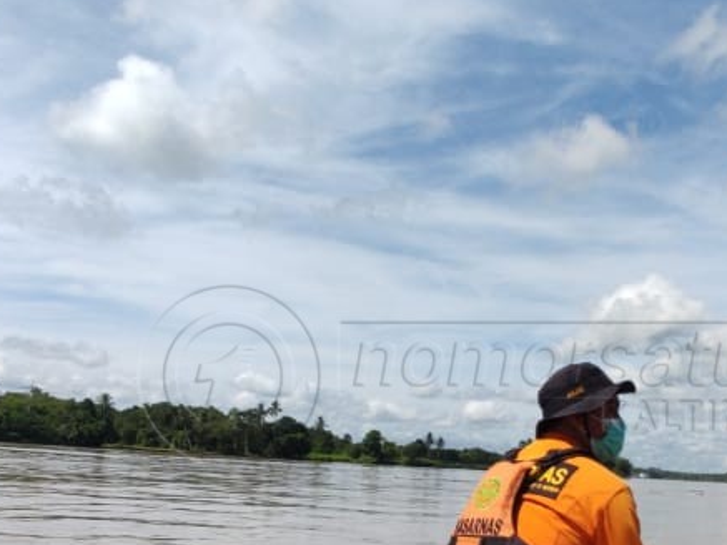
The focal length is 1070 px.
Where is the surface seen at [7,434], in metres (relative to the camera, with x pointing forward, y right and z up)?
(49.47, -15.97, -7.51)

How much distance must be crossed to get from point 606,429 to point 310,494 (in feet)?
77.2

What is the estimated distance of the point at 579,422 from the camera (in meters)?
3.41

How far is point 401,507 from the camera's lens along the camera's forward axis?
79.7ft

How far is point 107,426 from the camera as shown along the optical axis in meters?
50.7

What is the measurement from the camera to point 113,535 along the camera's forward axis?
43.6ft

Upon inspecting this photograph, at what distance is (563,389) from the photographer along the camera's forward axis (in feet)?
11.3

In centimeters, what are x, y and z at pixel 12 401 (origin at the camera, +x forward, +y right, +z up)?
(5059, -1606, -613)

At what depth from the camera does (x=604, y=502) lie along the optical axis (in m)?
3.04

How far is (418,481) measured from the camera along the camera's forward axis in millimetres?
44332

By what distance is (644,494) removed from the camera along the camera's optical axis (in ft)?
165

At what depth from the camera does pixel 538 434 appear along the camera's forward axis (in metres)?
3.49

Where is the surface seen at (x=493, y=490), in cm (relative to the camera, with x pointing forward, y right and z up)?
(323, 40, -68)

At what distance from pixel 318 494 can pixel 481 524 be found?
79.4 ft
